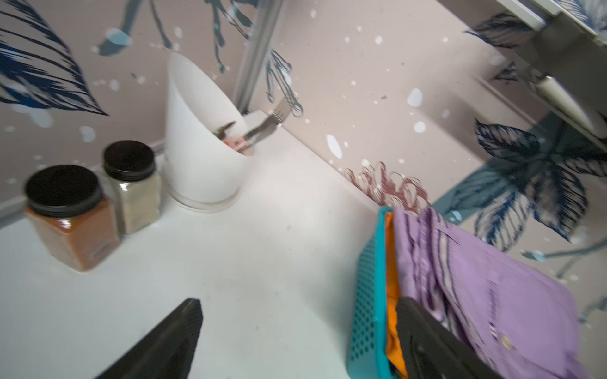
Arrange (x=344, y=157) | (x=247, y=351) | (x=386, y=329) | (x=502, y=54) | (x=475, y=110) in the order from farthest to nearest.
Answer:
(x=344, y=157)
(x=475, y=110)
(x=502, y=54)
(x=247, y=351)
(x=386, y=329)

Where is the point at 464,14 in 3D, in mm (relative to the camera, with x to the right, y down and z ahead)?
(273, -266, 352)

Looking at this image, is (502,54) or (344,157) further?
(344,157)

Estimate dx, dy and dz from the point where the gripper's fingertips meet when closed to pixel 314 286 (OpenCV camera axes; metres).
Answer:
(0.022, 0.100, 0.241)

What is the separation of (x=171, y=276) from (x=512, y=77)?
60.3cm

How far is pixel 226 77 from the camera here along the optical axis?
488 millimetres

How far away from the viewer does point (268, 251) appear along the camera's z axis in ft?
1.111

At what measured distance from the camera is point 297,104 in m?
0.533

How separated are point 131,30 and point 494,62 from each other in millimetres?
562

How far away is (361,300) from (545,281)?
0.311 m

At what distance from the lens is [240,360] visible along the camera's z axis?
0.240 metres

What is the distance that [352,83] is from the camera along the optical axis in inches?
18.35

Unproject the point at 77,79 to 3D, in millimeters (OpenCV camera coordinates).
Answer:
(-274, -122, 261)

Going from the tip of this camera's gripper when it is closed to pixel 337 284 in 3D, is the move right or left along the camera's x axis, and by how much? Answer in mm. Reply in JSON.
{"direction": "right", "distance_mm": 62}

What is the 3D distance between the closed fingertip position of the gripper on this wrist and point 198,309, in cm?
4.4

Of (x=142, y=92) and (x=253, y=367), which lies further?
(x=142, y=92)

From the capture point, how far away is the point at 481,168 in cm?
45.3

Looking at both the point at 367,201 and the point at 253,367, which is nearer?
the point at 253,367

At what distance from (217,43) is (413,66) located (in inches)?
14.99

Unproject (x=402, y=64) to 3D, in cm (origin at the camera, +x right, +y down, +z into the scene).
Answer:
(20.1, -22.2, 41.6)

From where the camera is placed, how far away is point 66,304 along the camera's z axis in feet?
0.681

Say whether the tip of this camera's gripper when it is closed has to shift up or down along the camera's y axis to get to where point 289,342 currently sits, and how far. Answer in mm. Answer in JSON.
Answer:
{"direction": "down", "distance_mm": 139}

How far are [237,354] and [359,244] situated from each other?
29.0 cm

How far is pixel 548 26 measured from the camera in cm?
26.1

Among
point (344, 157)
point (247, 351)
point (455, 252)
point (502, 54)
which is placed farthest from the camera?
point (344, 157)

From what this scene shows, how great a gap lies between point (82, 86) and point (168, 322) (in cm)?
34.0

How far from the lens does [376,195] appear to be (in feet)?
1.865
